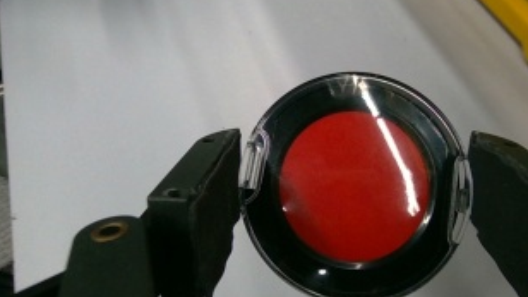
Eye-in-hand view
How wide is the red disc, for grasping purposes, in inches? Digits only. 1.5
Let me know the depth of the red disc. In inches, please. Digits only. 3.7
